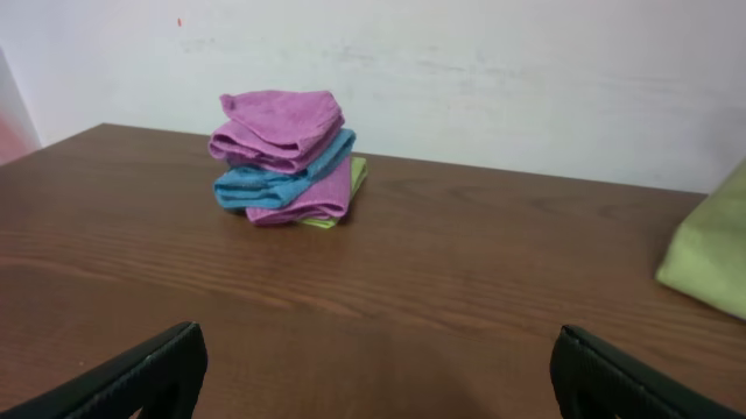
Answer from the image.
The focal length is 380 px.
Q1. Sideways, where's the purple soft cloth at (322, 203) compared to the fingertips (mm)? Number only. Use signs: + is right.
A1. -57

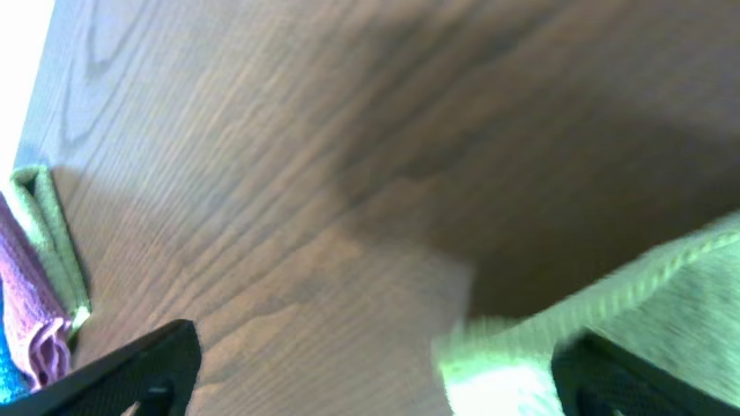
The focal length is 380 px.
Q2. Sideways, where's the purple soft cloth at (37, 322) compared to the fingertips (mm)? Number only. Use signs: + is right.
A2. -251

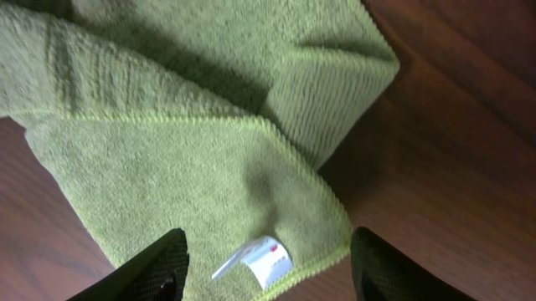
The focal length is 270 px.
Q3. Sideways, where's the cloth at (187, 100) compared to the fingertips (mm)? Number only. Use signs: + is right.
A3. -32

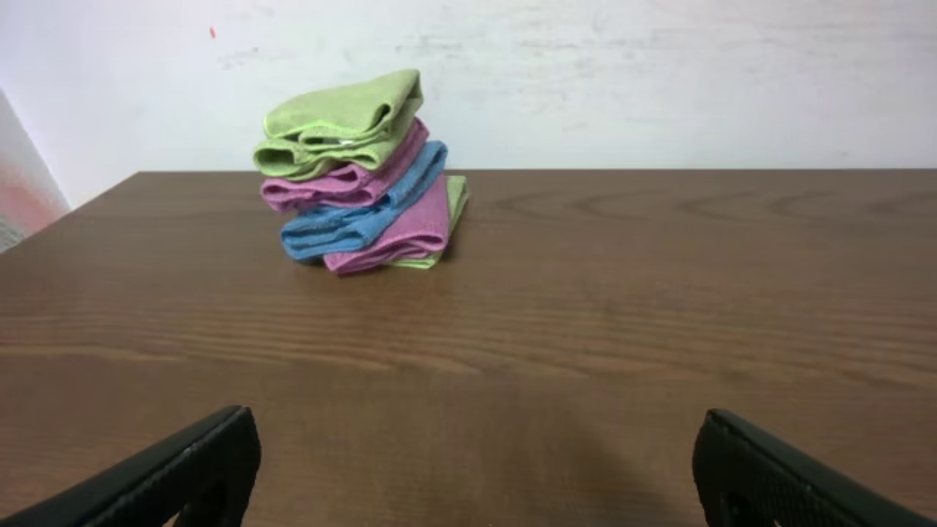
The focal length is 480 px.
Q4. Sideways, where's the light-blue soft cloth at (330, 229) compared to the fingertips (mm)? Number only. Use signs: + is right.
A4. -121

